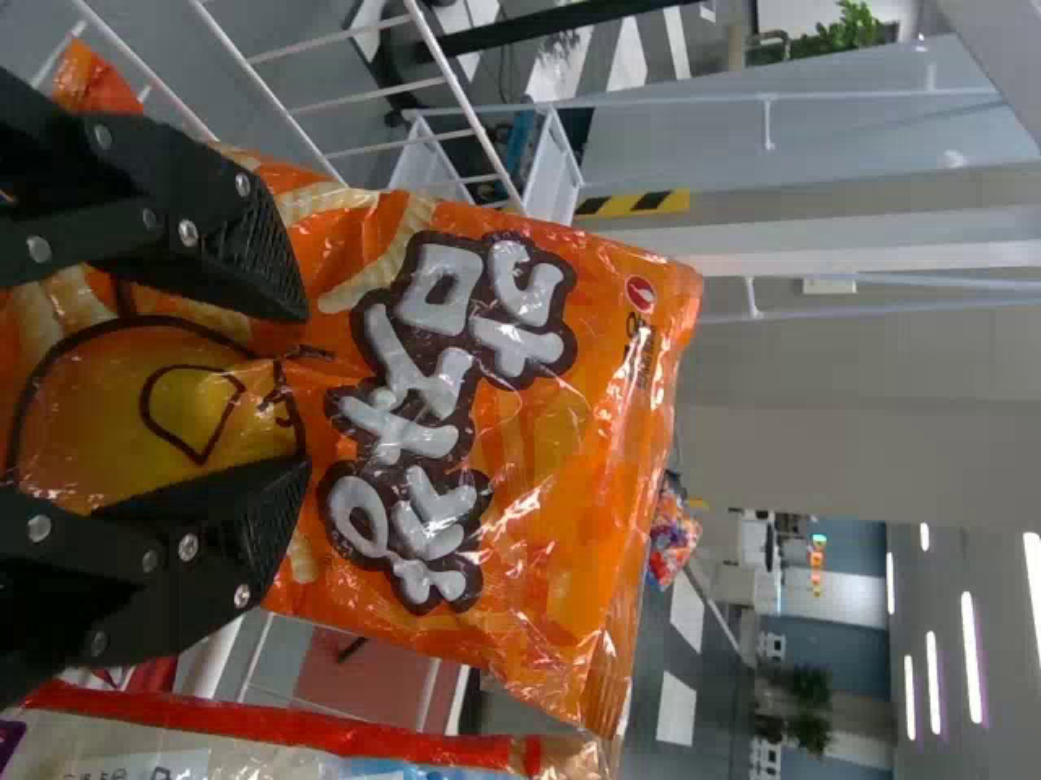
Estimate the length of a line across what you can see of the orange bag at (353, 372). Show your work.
Physical span: about 12.0 cm
Endpoints: (276, 610), (411, 195)
Apparent span = sqrt((411 - 276)^2 + (610 - 195)^2) = 436 px
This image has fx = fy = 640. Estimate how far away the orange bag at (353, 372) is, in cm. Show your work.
Distance = focal length * physical span / apparent span = 640 * 12.0 / 436 = 17.6 cm
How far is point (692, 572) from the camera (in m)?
6.10
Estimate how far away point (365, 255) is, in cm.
17.8
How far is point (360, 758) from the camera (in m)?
0.16
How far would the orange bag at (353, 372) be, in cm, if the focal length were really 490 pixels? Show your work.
Distance = focal length * physical span / apparent span = 490 * 12.0 / 436 = 13.5 cm
